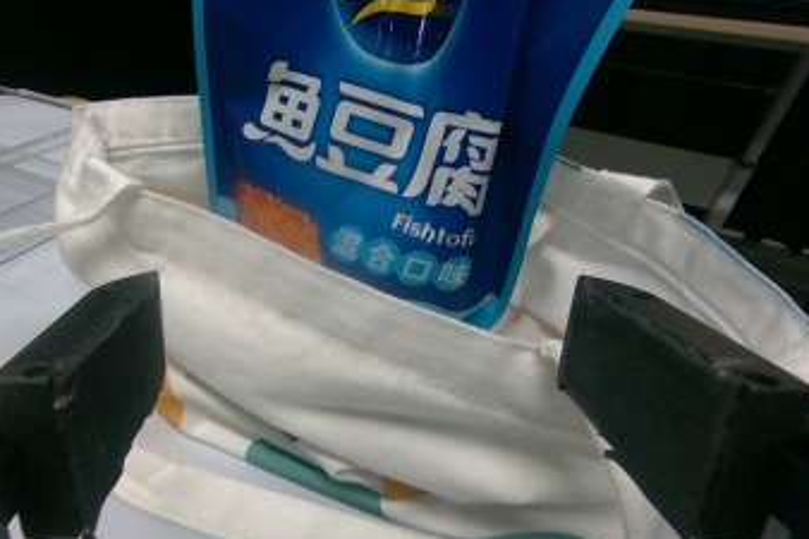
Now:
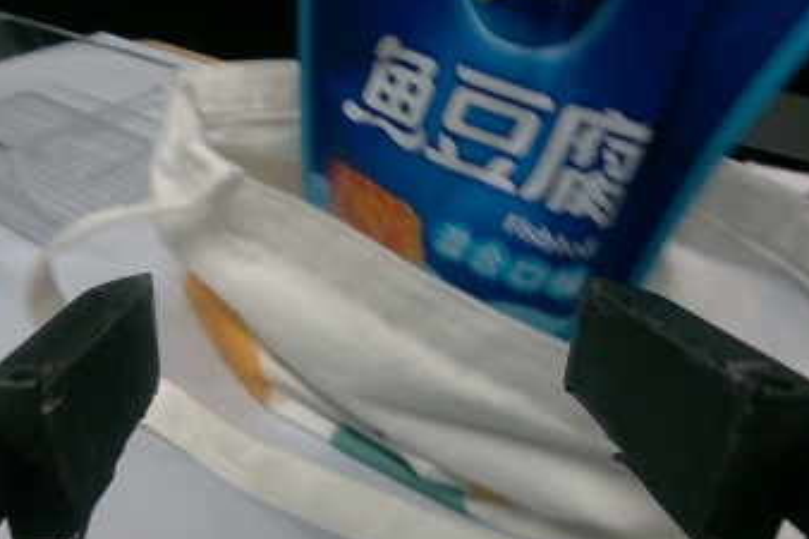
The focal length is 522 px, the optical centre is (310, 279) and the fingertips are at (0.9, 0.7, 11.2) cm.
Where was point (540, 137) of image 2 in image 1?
[415, 140]
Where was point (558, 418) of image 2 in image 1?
[451, 395]
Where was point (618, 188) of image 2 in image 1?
[482, 178]
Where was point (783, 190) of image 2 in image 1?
[633, 192]
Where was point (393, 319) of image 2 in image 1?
[291, 313]
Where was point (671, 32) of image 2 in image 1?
[507, 41]
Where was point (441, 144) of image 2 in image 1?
[330, 154]
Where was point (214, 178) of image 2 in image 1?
[113, 190]
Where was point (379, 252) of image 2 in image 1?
[274, 249]
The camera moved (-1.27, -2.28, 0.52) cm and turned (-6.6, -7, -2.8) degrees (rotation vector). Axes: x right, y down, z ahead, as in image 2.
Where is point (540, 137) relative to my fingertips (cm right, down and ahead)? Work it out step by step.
Match in image 1: (415, 140)
Lens distortion: small
Without the rotation = (415, 140) rotated by (6.6, 7, 2.8) degrees = (498, 74)
Disparity in y = 74 - 137 = -63 px
Pixels from centre = 74 - 279 = -205 px
Depth = (focal length * move down - pixels from centre * move ahead) / disparity = (522 * (-2.28) - (-205) * 0.52) / (-63) = (-1190.16 - (-106.6)) / (-63) = -1083.56 / (-63) = 17.2 cm
Right of the camera = (x - centre x) * depth / focal length = (540 - 310) * 17.2 / 522 = 7.6 cm
Down from the camera = (y - centre y) * depth / focal length = (137 - 279) * 17.2 / 522 = -4.7 cm
From the fingertips = (right, down, depth) - fingertips = (7.6, -4.7, 17.2) - (0.9, 0.7, 11.2) = (6.7, -5.4, 6.0) cm
Is that point where the fingertips would close? no
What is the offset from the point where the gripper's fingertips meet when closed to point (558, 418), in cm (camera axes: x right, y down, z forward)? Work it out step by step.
Match in image 1: (451, 395)
Lens distortion: small
Without the rotation = (451, 395) rotated by (6.6, 7, 2.8) degrees = (514, 345)
Disparity in y = 345 - 418 = -73 px
Pixels from centre = 345 - 279 = 66 px
Depth = (focal length * move down - pixels from centre * move ahead) / disparity = (522 * (-2.28) - 66 * 0.52) / (-73) = (-1190.16 - 34.32) / (-73) = -1224.48 / (-73) = 16.8 cm
Right of the camera = (x - centre x) * depth / focal length = (558 - 310) * 16.8 / 522 = 8.0 cm
Down from the camera = (y - centre y) * depth / focal length = (418 - 279) * 16.8 / 522 = 4.5 cm
From the fingertips = (right, down, depth) - fingertips = (8.0, 4.5, 16.8) - (0.9, 0.7, 11.2) = (7.1, 3.8, 5.6) cm
Is that point where the fingertips would close? no
